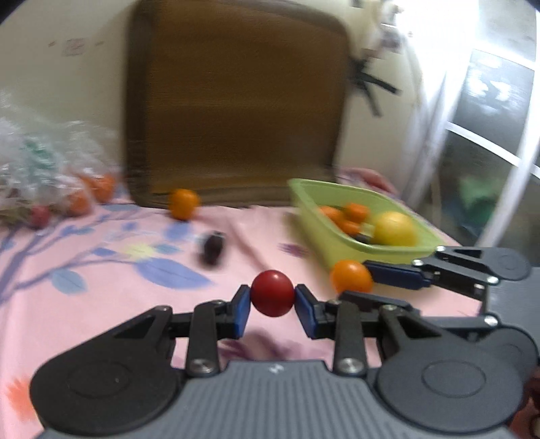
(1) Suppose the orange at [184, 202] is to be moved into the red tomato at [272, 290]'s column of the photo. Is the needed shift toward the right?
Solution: yes
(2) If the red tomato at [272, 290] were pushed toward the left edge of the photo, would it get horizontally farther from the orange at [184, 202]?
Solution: no
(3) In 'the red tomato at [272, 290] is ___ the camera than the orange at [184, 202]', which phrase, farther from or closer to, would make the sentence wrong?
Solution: farther from
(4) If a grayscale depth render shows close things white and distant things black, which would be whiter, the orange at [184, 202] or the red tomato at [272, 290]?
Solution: the red tomato
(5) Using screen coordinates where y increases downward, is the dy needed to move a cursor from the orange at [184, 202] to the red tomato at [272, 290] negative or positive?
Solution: positive
